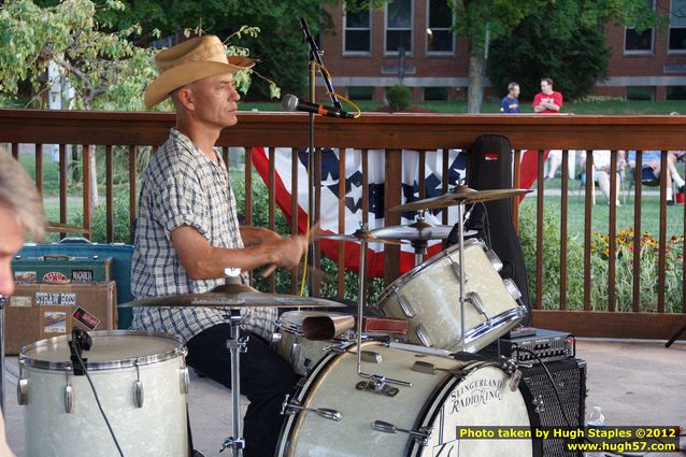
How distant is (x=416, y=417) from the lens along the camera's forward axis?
3.06m

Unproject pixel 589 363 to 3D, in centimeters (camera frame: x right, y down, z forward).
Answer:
(133, 73, 568)

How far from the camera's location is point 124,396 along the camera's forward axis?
3107 mm

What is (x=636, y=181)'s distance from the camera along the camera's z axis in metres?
6.10

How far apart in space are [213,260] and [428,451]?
3.22 ft

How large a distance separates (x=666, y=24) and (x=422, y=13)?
868cm

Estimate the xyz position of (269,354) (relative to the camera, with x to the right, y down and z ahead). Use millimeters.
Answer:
(-258, 441, 3699)

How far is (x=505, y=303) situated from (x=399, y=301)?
1.49ft

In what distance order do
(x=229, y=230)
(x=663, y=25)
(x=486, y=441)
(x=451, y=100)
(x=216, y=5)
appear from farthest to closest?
(x=451, y=100)
(x=663, y=25)
(x=216, y=5)
(x=229, y=230)
(x=486, y=441)

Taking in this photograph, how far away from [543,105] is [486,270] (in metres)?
15.2

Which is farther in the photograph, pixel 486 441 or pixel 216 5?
pixel 216 5

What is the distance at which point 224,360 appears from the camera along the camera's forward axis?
144 inches

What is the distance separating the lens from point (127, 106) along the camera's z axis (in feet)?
31.2

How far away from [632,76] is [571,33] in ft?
19.4

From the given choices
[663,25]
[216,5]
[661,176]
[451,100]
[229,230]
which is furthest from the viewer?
[451,100]

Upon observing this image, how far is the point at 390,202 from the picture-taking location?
6176 millimetres

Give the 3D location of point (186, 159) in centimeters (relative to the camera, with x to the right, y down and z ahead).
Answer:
(-56, -24, 375)

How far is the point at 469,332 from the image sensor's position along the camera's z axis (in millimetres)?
3984

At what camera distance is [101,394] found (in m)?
3.09

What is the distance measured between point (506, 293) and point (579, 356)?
1.79 meters

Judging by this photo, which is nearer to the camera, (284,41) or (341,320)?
(341,320)

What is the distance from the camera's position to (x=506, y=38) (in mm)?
34906

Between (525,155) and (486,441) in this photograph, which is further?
(525,155)
